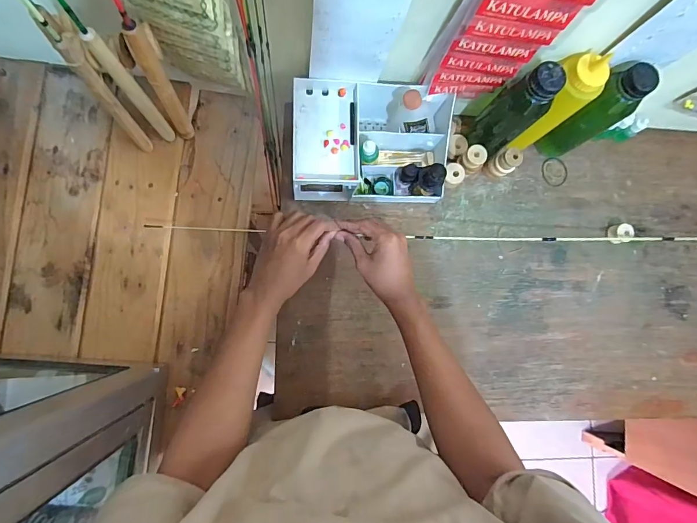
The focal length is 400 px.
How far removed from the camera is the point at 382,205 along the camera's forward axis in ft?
2.12

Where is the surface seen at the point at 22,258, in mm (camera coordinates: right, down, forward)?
(-403, -3, 484)

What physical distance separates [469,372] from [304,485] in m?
0.40

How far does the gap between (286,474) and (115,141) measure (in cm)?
45.7

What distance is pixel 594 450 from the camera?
53.99 inches

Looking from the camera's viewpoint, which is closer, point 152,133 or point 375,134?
point 152,133

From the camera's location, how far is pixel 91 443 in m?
0.32

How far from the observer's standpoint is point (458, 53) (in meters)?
0.48

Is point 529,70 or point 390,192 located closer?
point 529,70

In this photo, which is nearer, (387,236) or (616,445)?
(387,236)

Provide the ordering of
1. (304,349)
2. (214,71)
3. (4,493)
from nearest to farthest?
(4,493) → (214,71) → (304,349)

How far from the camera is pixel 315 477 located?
318 millimetres

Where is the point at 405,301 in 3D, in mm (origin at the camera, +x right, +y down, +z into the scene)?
(69, 49, 480)

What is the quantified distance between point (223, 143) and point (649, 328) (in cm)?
74.6

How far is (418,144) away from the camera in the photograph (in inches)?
25.17

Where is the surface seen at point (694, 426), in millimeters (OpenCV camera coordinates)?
(886, 422, 1024)

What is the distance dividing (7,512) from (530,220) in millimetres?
706

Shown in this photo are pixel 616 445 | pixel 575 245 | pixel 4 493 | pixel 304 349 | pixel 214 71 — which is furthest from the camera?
pixel 616 445

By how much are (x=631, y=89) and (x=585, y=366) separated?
414mm

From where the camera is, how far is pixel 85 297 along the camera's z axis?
48.8cm

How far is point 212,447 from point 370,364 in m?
0.28

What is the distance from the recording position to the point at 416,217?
2.098 ft

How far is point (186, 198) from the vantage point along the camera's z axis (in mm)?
519
